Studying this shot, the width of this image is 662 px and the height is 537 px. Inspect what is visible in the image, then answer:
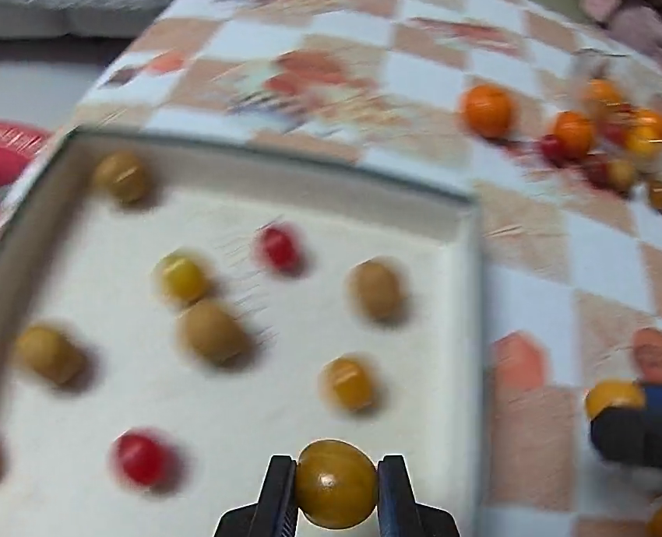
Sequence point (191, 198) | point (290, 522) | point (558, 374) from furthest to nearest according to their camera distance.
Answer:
point (191, 198)
point (558, 374)
point (290, 522)

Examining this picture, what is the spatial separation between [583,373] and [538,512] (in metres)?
0.079

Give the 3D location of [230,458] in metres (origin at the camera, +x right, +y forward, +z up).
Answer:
(-0.038, 0.169, -0.071)

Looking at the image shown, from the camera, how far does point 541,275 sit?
0.251 meters

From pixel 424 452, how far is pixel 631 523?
4.73 inches

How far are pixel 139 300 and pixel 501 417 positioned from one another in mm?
171

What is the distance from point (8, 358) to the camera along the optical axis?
0.175 metres

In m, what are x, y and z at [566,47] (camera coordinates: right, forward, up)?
(0.246, 0.433, 0.247)

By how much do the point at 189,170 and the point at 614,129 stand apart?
0.313 meters

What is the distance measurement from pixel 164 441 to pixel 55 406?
51mm

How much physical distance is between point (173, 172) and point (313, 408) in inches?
5.47

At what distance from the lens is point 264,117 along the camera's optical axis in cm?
28.9

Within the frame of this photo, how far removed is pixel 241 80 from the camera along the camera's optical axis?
308mm

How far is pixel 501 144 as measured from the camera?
312mm

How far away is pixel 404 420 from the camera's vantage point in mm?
189

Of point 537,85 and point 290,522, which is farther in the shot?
point 537,85

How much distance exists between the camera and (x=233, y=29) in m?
0.348

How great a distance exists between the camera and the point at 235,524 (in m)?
0.087

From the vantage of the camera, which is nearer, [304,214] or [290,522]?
[290,522]

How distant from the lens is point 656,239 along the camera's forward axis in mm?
293

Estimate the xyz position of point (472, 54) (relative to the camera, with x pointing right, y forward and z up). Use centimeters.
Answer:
(12.1, 38.1, 19.2)

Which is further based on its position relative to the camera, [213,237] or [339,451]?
[213,237]

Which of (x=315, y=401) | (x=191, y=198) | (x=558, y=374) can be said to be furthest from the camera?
(x=191, y=198)
